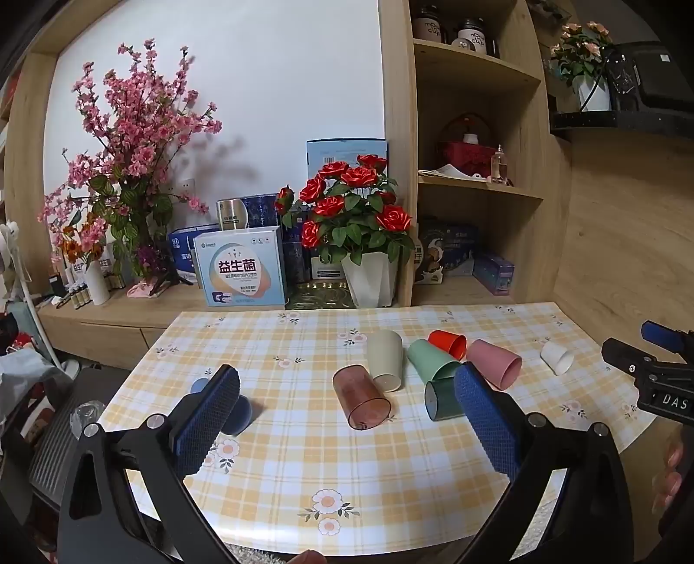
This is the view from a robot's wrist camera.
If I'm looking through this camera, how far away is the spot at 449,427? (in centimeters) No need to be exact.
37
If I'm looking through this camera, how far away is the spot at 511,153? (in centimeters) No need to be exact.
71
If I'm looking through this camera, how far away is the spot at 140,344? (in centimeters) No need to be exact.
75
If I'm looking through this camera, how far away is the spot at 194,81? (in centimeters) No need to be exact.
73
